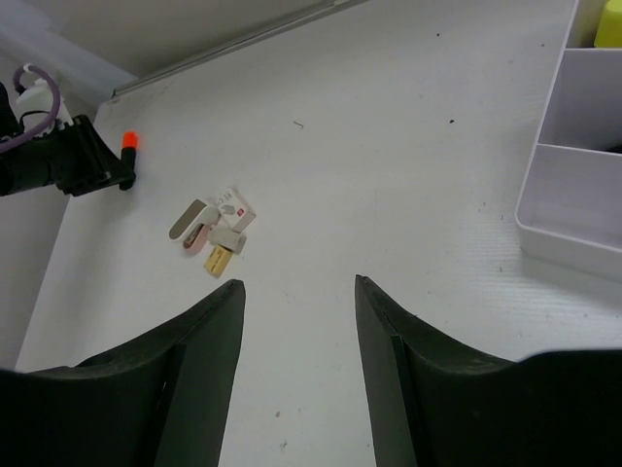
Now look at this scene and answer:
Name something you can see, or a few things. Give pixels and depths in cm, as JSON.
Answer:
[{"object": "boxy white tub", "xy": [581, 199], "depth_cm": 26.4}]

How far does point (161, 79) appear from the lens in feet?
2.220

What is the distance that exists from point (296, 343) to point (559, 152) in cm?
27.3

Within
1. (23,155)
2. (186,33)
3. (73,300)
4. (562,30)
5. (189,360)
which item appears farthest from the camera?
(186,33)

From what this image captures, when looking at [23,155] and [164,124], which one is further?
[164,124]

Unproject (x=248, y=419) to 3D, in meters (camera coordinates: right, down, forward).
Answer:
(-0.064, 0.183, 0.380)

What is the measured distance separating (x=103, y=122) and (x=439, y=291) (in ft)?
2.337

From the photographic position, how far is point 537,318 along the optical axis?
285 millimetres

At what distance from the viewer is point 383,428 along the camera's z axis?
3.60 inches

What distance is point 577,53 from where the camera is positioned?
0.218 metres

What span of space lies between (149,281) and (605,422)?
1.809 feet

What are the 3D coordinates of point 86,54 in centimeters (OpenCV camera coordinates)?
(-45.0, -36.1, 75.7)

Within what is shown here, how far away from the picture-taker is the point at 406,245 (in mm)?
354

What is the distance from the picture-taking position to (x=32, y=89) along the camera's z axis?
0.477 metres

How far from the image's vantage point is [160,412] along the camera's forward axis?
6.8 centimetres

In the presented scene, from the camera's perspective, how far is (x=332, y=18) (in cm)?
50.1

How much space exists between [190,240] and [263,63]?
0.894 ft

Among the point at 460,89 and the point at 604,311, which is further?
the point at 460,89
